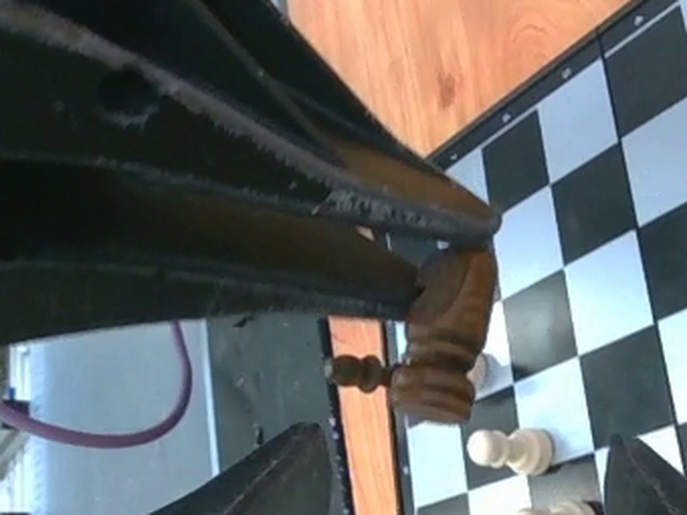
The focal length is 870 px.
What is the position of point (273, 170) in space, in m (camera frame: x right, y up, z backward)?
(-0.011, 0.014, -0.150)

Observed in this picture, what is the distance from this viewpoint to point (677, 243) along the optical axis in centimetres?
24.6

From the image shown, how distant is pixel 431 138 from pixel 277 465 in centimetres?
28.8

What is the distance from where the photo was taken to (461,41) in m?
0.39

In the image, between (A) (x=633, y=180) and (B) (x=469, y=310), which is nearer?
(B) (x=469, y=310)

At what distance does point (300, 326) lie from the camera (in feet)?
1.53

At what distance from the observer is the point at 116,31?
0.16 m

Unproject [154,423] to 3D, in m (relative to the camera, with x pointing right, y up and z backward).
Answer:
(-0.125, -0.113, -0.611)

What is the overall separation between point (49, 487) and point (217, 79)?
2.308 feet

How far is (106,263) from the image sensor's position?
150 mm

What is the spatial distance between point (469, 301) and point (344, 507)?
0.26 m

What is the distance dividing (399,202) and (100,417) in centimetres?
59.5

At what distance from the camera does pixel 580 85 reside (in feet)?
0.97

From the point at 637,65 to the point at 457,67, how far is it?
12.3cm

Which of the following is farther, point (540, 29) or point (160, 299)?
point (540, 29)

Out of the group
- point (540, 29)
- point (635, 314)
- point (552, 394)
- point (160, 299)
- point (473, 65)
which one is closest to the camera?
point (160, 299)

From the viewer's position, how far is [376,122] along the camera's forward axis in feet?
0.60

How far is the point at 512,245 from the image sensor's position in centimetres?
31.0

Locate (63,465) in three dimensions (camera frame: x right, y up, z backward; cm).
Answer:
(-23.2, -17.7, -76.9)

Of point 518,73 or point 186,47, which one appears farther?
point 518,73

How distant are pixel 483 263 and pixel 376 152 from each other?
1.23 inches

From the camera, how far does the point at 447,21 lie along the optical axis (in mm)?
400

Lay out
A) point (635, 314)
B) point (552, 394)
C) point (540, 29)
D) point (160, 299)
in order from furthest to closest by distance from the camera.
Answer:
point (540, 29) → point (552, 394) → point (635, 314) → point (160, 299)
